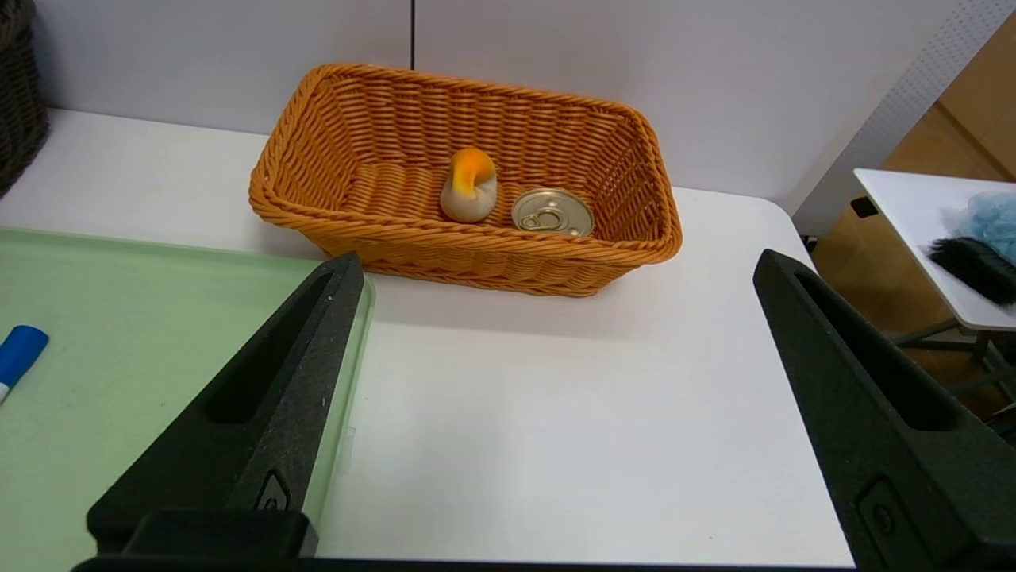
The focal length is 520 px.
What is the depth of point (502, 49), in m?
0.44
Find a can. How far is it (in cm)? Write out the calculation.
Pixel: (548, 209)
Edge pixels: (513, 206), (592, 215)
Span in the image = sqrt((592 - 513)**2 + (215 - 206)**2) = 80 px
Actual span ~ 6.5 cm
Distance from the camera = focal length * actual span / span in the image = 520 * 6.5 / 80 = 42.2 cm
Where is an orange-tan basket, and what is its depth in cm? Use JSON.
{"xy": [375, 125], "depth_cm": 46.4}
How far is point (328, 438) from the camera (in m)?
0.32
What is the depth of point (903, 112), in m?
1.31
